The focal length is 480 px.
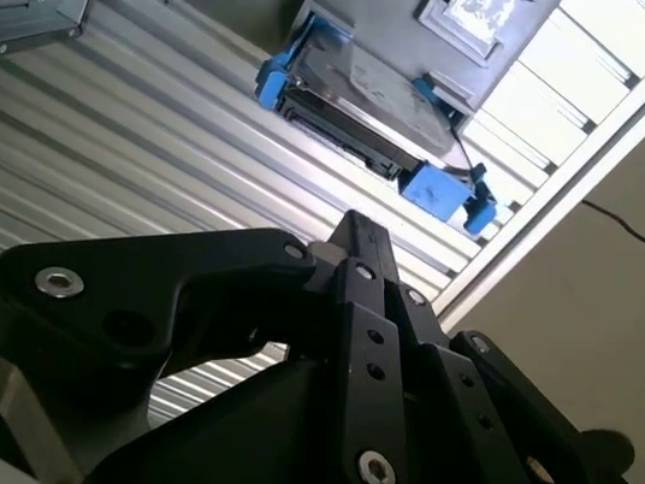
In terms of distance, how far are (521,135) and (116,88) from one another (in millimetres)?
300

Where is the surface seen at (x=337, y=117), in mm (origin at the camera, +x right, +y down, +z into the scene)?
(6, -52, 199)

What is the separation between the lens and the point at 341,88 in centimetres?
21.0

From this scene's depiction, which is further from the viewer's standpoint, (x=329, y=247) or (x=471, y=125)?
(x=471, y=125)

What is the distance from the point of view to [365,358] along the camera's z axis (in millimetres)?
83

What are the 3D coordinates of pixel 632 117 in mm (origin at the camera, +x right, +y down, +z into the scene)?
(232, -93, 344)

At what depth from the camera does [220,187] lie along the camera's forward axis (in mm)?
387

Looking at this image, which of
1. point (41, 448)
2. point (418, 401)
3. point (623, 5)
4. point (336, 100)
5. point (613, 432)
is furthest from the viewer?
point (613, 432)

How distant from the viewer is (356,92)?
0.723ft

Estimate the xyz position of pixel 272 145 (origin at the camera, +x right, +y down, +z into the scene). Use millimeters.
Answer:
(-38, -74, 366)

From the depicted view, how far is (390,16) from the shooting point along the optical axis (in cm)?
31.0

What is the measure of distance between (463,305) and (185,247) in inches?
14.83

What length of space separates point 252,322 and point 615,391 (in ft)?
6.230

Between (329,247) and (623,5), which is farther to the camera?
(623,5)

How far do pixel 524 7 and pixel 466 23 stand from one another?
3.9cm

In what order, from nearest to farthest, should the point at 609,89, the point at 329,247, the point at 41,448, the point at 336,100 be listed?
the point at 41,448
the point at 329,247
the point at 336,100
the point at 609,89

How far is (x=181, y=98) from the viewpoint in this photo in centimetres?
35.1

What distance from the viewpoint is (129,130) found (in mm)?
366

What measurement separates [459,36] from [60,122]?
293mm

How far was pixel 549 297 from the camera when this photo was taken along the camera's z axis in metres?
1.406

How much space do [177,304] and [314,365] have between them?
0.088 feet

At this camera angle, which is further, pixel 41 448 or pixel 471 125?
pixel 471 125

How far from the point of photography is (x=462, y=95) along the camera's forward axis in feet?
1.086
